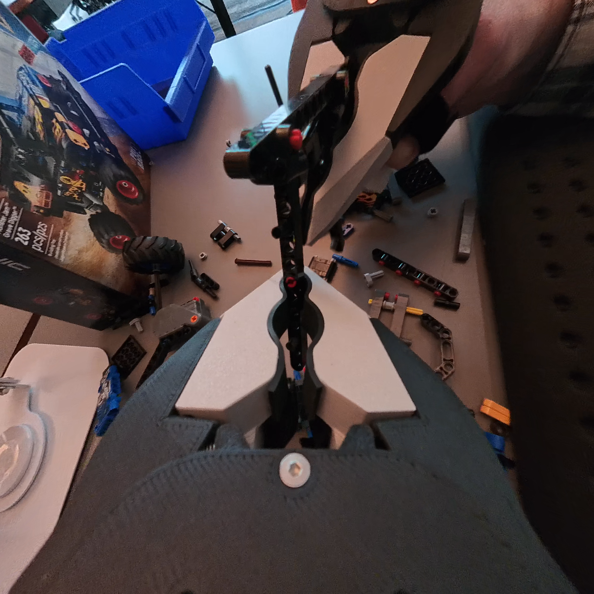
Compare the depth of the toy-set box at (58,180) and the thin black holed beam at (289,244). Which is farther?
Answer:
The toy-set box.
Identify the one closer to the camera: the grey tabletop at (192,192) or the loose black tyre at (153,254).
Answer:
The loose black tyre.
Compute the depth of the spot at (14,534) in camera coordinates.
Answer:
~22.1 cm.
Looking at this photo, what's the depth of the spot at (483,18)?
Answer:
~12.1 cm.
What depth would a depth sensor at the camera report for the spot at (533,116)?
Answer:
~19.4 cm.
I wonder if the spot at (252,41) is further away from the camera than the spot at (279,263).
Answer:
Yep.
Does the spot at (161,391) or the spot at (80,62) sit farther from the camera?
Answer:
The spot at (80,62).
